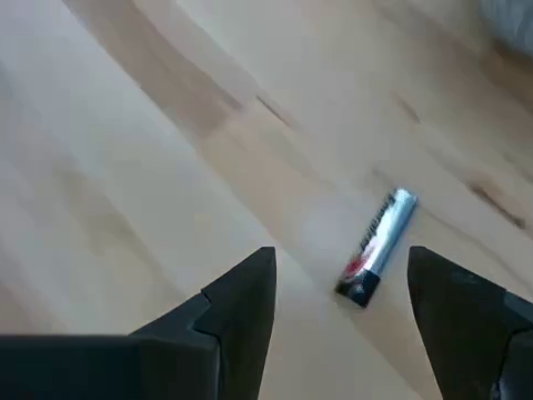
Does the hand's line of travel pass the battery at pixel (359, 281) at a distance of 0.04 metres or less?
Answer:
Yes
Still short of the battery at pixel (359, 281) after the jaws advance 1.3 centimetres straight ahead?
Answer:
Yes
